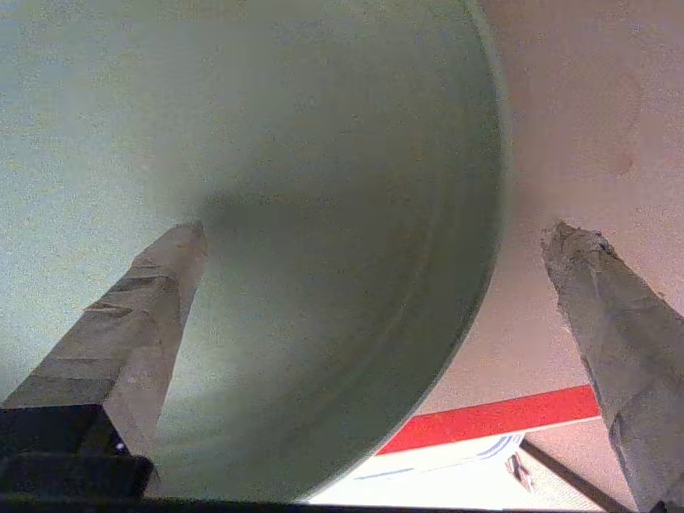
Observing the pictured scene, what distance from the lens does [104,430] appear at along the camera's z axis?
0.234 ft

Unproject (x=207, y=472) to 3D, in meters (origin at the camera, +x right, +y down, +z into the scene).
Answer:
(-0.035, 0.055, 0.118)

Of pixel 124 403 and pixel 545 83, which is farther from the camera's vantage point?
pixel 545 83

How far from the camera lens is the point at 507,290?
135 millimetres

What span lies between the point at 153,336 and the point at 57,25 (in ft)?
0.374

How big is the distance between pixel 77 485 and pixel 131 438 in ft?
0.072

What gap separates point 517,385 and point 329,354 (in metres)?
0.055

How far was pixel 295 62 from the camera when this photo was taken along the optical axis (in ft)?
0.460

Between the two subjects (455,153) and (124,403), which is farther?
(455,153)

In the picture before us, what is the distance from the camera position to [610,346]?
0.086 m

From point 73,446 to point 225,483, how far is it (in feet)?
0.192

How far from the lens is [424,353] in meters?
0.115

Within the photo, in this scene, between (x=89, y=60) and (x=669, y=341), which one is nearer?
(x=669, y=341)

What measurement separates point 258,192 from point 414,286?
54 millimetres

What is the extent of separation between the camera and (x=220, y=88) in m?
0.141

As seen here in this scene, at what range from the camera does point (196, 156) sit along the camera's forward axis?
14.0 cm

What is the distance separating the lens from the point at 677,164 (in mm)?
138

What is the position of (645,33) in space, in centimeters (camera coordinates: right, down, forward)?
(9.4, -7.0, 14.3)

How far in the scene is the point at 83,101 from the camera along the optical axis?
14.1 centimetres

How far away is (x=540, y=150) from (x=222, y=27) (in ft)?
0.342

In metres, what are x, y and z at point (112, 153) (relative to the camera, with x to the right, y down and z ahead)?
(-0.070, -0.031, 0.140)
